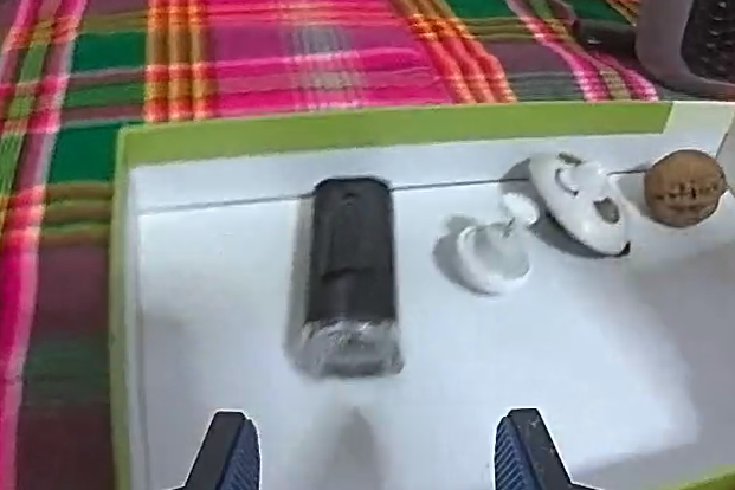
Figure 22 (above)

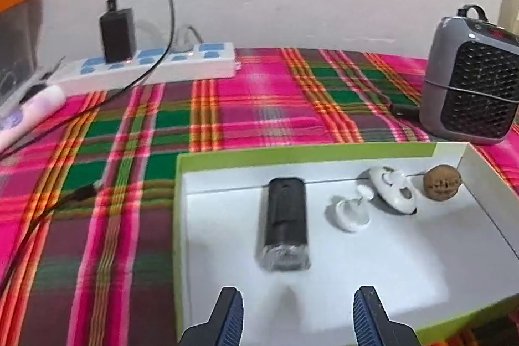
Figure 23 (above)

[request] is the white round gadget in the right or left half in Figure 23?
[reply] right
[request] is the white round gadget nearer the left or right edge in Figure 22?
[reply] right
